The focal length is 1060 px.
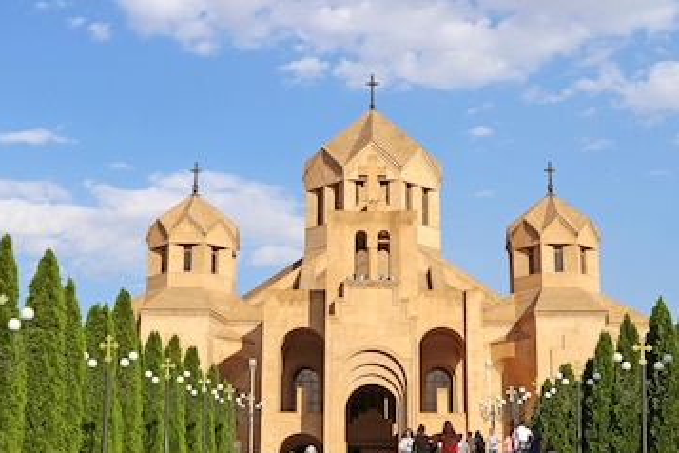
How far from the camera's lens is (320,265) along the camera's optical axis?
181ft

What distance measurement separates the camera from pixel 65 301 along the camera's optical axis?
77.8ft

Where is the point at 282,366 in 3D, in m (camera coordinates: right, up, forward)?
(-2.75, -6.74, 51.25)

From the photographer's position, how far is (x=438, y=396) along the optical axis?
54.2 meters

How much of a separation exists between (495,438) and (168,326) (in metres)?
18.7

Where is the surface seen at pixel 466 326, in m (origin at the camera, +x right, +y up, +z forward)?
(5.91, -4.63, 49.37)

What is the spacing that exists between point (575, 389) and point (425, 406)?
69.0ft

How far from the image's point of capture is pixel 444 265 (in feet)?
184

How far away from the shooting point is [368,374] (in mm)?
47928

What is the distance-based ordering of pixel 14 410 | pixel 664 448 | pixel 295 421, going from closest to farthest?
pixel 14 410 → pixel 664 448 → pixel 295 421

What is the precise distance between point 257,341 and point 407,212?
32.1ft

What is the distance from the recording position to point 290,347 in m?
53.6

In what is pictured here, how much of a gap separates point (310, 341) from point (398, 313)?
769 centimetres

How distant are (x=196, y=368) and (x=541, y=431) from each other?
43.6 ft

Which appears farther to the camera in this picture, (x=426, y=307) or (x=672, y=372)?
(x=426, y=307)

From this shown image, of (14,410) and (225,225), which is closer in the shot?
(14,410)

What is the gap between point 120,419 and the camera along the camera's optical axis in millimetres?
27514

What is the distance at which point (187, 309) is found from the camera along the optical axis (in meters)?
50.8

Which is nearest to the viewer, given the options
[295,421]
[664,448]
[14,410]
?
[14,410]

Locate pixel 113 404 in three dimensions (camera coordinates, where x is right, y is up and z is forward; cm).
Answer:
(-577, -454, 2709)

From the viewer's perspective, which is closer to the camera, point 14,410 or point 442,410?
point 14,410

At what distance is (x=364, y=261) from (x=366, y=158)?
5.22 metres

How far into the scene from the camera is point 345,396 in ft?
153
